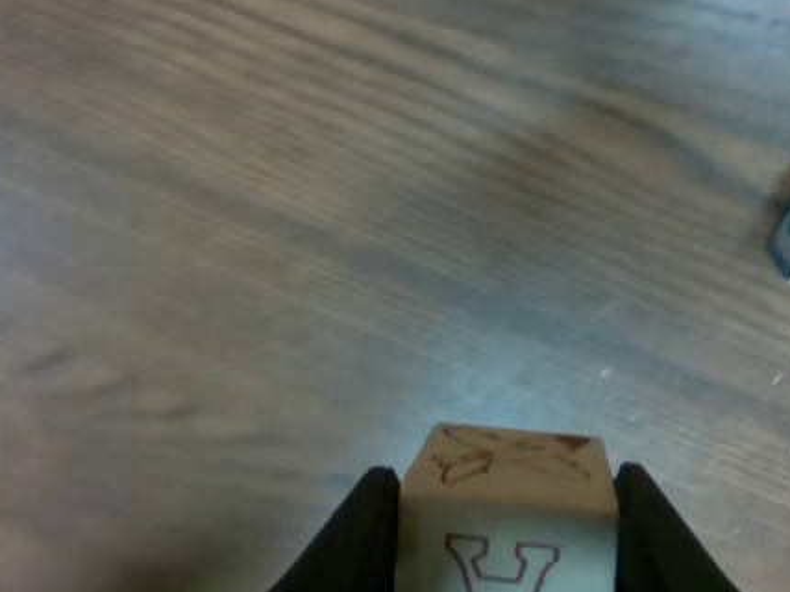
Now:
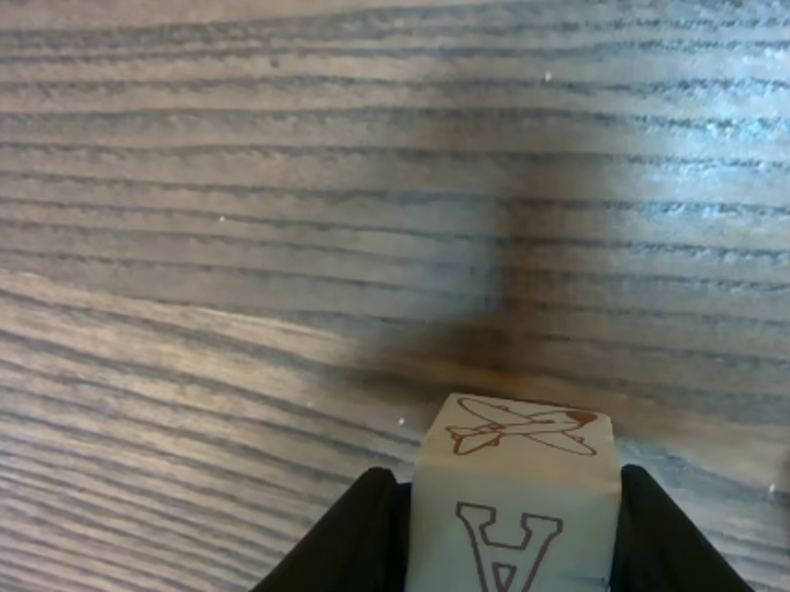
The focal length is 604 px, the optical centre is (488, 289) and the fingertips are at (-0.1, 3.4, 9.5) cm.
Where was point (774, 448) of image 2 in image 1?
[774, 165]
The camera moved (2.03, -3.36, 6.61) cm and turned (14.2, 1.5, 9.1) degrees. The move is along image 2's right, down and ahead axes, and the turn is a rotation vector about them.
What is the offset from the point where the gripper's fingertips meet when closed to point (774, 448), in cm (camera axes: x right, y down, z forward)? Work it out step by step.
Same point in image 1: (774, 165)
Lens distortion: small
With the camera's turn undone = (774, 165) rotated by (-14.2, -1.5, -9.1) degrees = (737, 276)
Parallax in y = 276 - 448 = -172 px
Pixels from centre = 276 - 289 = -13 px
Depth = (focal length × move down - pixels from centre × move ahead) / parallax = (604 × (-3.36) - (-13) × 6.61) / (-172) = (-2029.44 - (-85.93)) / (-172) = -1943.51 / (-172) = 11.3 cm
Right of the camera = (x - centre x) × depth / focal length = (774 - 488) × 11.3 / 604 = 5.4 cm
Down from the camera = (y - centre y) × depth / focal length = (448 - 289) × 11.3 / 604 = 3.0 cm
From the fingertips = (right, down, depth) - fingertips = (5.4, 3.0, 11.3) - (-0.1, 3.4, 9.5) = (5.5, -0.4, 1.8) cm
Between the fingers? no
